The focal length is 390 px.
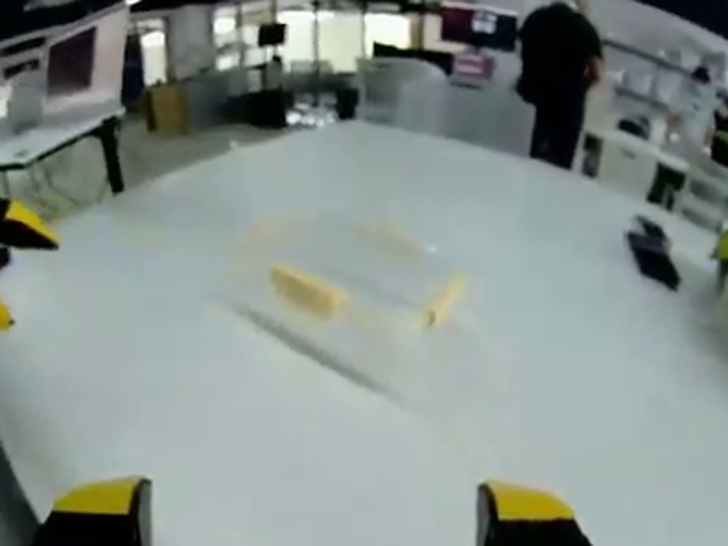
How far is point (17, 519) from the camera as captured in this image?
0.144 meters

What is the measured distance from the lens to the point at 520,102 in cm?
105.9

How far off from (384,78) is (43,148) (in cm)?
213.5

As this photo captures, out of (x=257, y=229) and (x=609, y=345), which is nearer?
(x=609, y=345)

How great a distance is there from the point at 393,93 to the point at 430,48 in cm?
345.1

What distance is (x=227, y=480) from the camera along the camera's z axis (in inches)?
8.22

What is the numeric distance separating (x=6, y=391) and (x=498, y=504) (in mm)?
386

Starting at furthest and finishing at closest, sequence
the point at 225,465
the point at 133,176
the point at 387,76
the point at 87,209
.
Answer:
1. the point at 133,176
2. the point at 387,76
3. the point at 87,209
4. the point at 225,465

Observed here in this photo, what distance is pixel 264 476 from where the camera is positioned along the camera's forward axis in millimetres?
215

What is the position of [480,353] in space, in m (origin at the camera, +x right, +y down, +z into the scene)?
(0.103, 0.068, 0.328)

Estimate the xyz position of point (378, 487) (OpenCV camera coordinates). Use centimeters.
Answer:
(1.3, 13.1, 21.6)

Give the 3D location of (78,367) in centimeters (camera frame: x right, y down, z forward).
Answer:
(-24.9, 7.9, 26.9)

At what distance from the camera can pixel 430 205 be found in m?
0.601

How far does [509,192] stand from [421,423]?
1.857ft

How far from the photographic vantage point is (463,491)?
0.707 ft

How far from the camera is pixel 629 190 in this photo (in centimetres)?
238.3

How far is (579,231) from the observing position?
58.5 cm

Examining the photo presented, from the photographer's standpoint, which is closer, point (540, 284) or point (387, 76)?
point (540, 284)

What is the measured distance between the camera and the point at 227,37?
488.9 centimetres

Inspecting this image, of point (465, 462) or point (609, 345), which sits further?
point (609, 345)

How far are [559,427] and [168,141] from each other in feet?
16.935

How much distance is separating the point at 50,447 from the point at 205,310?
0.635 ft

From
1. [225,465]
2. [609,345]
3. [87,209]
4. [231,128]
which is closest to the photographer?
[225,465]
